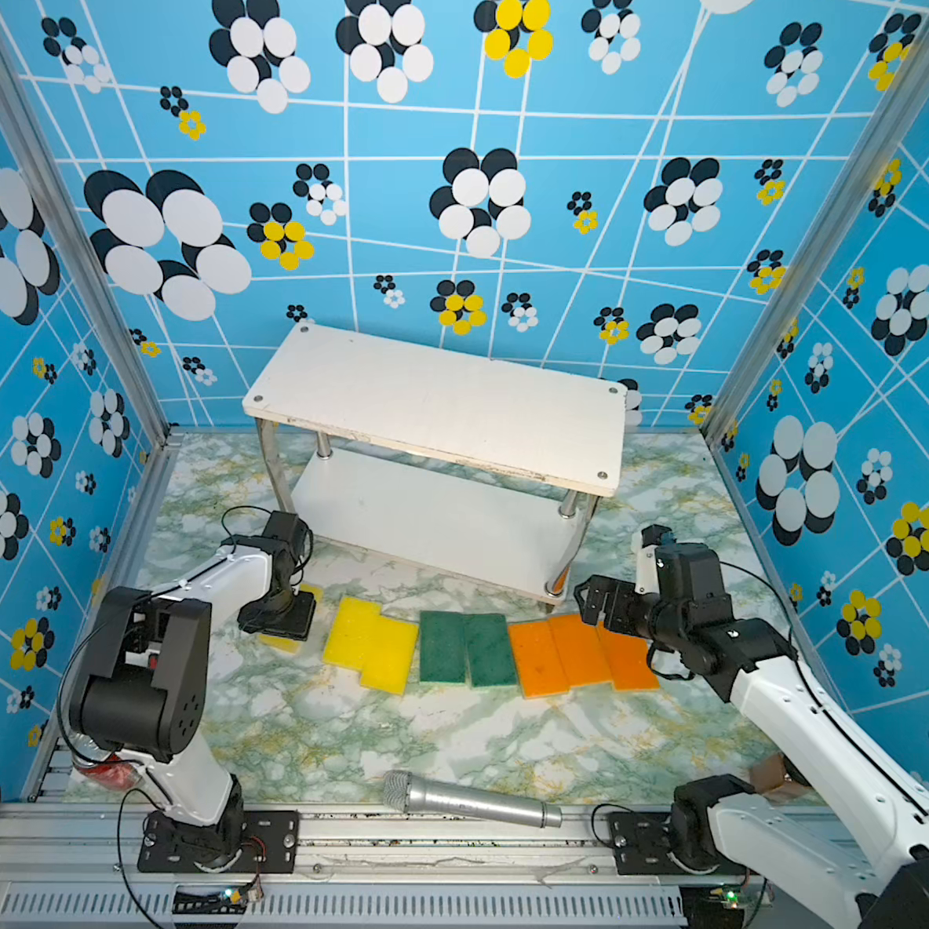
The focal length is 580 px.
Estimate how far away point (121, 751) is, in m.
0.508
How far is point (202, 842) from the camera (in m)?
0.692
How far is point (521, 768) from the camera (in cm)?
81.4
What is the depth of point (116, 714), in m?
0.471
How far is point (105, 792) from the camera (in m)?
0.796
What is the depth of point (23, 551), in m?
0.844
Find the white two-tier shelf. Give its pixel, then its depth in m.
(491, 487), 1.059 m
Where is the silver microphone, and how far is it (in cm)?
(404, 791), 75.4 cm
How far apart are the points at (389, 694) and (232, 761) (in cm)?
24.1
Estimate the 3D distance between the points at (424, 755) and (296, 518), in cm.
38.5
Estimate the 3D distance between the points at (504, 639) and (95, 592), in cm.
72.3
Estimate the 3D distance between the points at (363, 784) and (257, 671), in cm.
23.7
